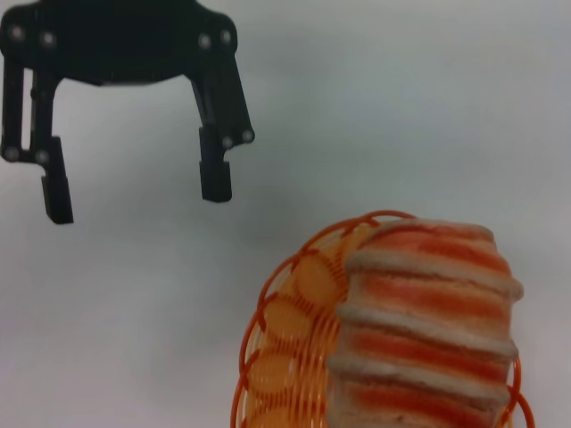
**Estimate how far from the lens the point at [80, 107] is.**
35.1 centimetres

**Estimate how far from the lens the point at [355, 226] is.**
28.2 centimetres

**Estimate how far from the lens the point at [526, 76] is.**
38.4 centimetres

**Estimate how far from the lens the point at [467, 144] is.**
35.9 centimetres

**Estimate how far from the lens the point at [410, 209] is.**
33.7 centimetres

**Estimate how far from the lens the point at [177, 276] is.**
31.1 centimetres

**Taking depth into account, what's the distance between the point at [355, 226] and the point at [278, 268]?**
4.7 centimetres

